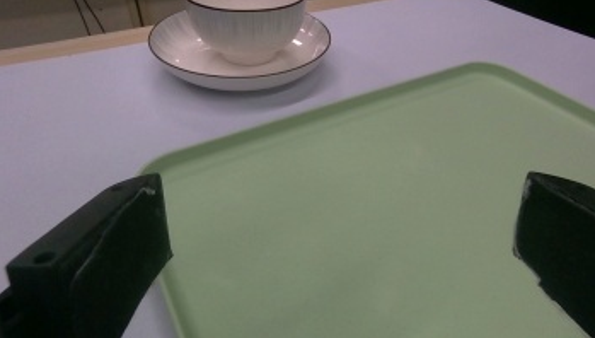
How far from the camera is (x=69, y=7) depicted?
125.7 centimetres

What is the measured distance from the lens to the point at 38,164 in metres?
0.27

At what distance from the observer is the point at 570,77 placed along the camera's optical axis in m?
0.40

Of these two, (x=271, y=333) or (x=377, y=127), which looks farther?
(x=377, y=127)

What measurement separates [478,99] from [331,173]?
185 millimetres

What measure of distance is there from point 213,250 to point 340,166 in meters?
0.11

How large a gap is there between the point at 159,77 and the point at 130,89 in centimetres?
3.1

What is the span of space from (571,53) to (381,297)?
1.438 feet

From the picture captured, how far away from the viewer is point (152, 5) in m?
1.43

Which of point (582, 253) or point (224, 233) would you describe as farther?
point (224, 233)

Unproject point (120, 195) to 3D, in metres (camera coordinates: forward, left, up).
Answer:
(0.077, 0.036, -0.005)

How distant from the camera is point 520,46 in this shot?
45.3 cm

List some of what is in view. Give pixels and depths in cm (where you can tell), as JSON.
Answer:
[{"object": "bowl", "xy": [244, 2]}, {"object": "tray", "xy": [420, 214], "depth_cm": 24.3}]

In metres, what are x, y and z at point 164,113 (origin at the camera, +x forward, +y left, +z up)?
(0.319, 0.114, 0.048)

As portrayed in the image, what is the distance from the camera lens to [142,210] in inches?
3.07

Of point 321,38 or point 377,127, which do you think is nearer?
point 377,127

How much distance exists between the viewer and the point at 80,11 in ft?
4.21

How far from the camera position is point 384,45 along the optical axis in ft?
1.44
